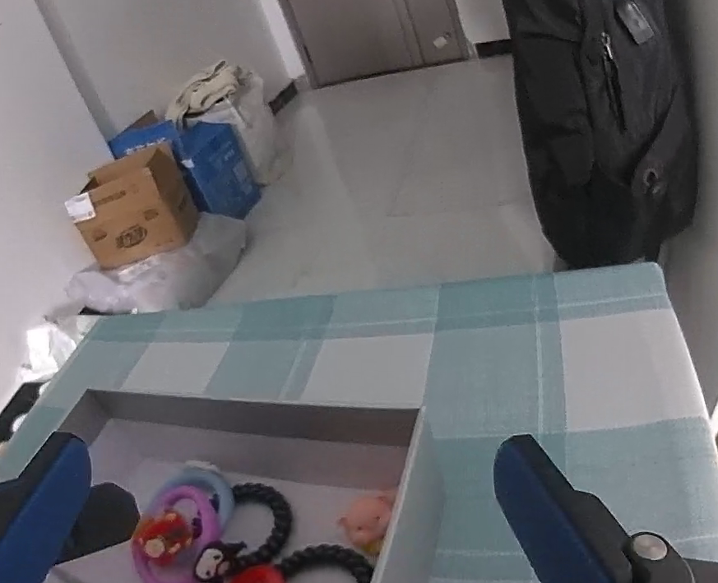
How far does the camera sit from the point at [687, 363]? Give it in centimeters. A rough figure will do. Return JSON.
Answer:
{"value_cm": 21}
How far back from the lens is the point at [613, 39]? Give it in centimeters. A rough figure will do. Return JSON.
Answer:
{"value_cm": 32}
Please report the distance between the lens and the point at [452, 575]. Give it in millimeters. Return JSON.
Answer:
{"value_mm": 177}
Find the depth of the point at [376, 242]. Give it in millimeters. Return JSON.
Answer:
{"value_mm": 1189}
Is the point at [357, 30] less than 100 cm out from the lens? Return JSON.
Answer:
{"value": false}
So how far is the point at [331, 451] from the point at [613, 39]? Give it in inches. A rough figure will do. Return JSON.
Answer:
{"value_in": 14}
